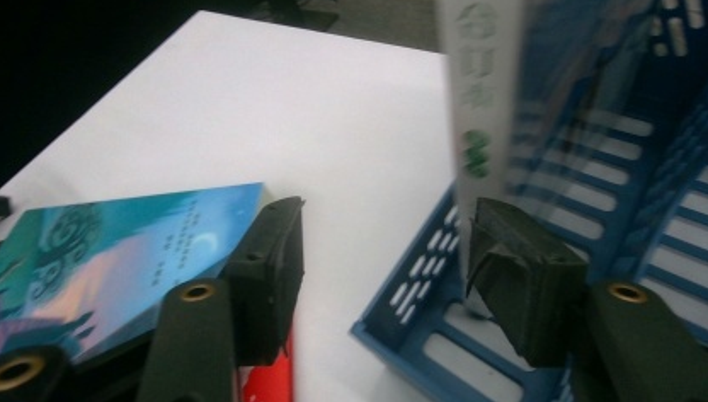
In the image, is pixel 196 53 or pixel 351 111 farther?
pixel 196 53

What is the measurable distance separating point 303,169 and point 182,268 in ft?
0.428

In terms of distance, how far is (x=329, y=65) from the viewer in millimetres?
404

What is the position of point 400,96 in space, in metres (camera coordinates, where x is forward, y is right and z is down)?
(0.352, 0.045, -0.100)

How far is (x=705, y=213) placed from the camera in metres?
0.229

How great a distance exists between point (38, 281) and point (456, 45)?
34.4cm

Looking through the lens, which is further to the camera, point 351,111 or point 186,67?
point 186,67

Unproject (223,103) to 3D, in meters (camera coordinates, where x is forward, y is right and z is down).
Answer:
(0.414, -0.146, -0.110)

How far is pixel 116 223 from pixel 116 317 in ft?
0.265

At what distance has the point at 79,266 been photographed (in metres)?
0.278

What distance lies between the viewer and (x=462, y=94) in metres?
0.093

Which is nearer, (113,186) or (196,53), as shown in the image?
(113,186)

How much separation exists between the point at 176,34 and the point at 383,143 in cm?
39.6

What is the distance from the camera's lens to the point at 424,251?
18.6 centimetres

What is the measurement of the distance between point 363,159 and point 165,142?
0.230 meters

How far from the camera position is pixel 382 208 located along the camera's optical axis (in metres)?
0.291

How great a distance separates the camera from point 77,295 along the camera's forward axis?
0.264 metres

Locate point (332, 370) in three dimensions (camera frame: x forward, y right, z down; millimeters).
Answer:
(236, -14, 108)

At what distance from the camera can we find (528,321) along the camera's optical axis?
73 millimetres

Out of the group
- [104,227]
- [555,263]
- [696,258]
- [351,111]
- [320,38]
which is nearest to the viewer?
[555,263]

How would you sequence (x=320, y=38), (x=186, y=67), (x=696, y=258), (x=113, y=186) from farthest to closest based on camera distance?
(x=186, y=67) → (x=320, y=38) → (x=113, y=186) → (x=696, y=258)

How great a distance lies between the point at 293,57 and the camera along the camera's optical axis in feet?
1.409
